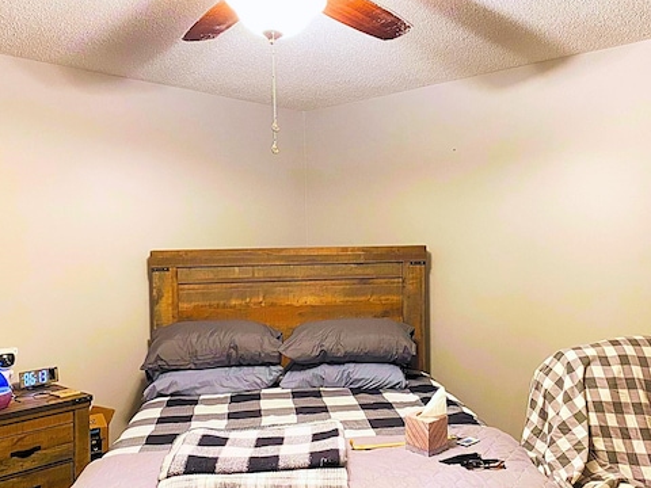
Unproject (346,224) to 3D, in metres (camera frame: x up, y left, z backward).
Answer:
(0.13, -0.14, -4.18)

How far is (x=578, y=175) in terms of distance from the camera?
10.1 ft

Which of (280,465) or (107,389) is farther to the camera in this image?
(107,389)

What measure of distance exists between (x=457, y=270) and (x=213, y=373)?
148 centimetres

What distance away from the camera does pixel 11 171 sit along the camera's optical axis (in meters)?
3.15

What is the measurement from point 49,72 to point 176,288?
1.27 metres

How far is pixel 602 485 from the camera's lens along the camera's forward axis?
1.95 m

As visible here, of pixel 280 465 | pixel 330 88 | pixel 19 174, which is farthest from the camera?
pixel 330 88

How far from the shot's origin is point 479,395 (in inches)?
138

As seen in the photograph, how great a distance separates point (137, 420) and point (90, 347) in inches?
35.7

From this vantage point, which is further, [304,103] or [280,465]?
[304,103]

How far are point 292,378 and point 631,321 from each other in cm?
167

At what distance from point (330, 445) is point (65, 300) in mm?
1894

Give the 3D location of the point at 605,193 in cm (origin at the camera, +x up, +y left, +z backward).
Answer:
(25, -136, -298)

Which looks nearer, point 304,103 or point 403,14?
point 403,14

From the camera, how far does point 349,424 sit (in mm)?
2476

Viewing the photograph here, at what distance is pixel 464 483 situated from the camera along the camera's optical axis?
1847 mm

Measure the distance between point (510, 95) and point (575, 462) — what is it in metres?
2.02

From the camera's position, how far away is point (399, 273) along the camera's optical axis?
3.65 meters

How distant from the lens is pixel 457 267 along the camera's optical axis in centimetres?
360

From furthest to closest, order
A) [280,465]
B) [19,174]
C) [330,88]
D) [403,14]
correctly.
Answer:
[330,88] > [19,174] > [403,14] > [280,465]

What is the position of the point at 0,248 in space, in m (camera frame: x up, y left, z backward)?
(-0.02, 1.53, -3.10)

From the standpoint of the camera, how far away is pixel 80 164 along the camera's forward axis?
339 centimetres
